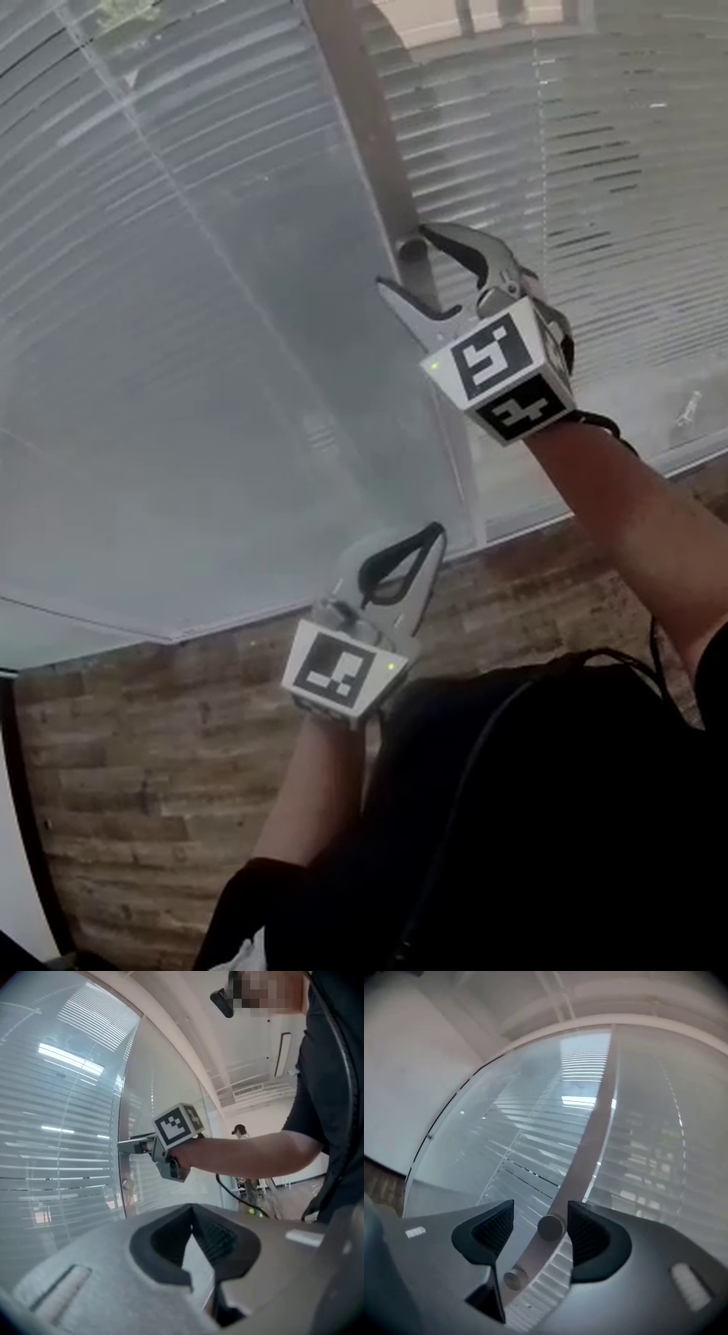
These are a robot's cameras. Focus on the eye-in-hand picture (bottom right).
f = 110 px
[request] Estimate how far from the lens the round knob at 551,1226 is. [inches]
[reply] Approx. 4.3 inches
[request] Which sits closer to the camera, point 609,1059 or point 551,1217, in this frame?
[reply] Point 551,1217
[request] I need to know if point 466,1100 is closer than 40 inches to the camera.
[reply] Yes
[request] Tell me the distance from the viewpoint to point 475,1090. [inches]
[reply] Approx. 22.6 inches
